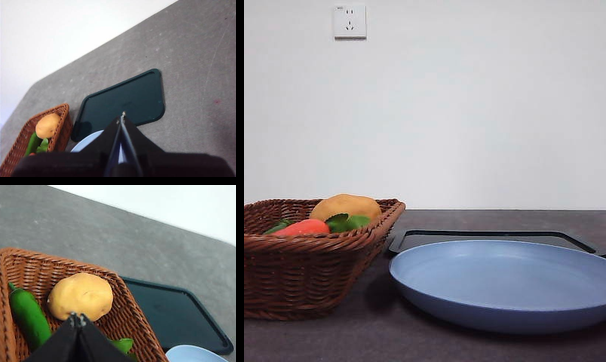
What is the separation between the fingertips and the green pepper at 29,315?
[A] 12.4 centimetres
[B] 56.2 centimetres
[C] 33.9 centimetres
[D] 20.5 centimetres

[D]

